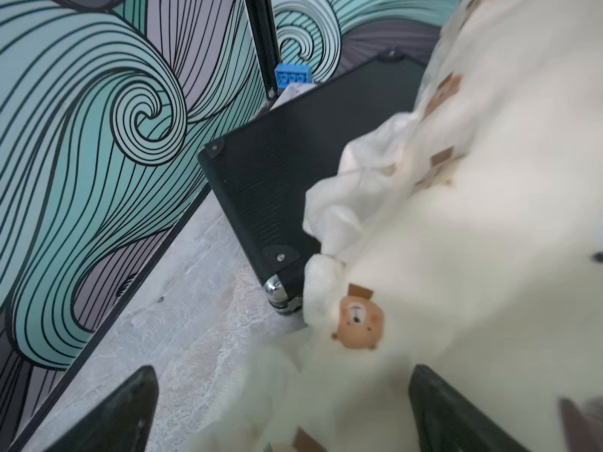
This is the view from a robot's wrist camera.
How far from the camera would you say pixel (569, 243) is? -> 9.2 centimetres or so.
How far from the camera would you say pixel (311, 144) is? -> 27.0 centimetres or so.
How far from the camera would you say pixel (193, 106) is? -> 35.7 centimetres or so.
How far from the camera would you say pixel (304, 157) is? -> 26.2 centimetres or so.
How far from the camera would you say pixel (277, 224) is? -> 22.5 centimetres or so.
How far from the camera would you say pixel (410, 363) is? -> 9.6 centimetres or so.
